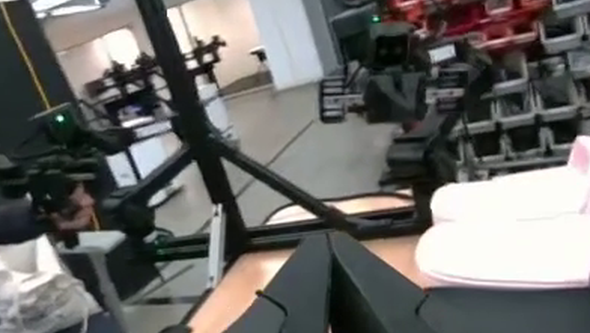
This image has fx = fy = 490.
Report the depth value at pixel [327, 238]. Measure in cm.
10.1 cm

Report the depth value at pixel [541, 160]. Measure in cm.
213.0 cm

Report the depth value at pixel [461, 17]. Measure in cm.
214.6 cm

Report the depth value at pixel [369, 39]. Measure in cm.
60.6 cm

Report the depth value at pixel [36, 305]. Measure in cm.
132.4 cm

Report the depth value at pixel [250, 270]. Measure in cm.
84.5 cm

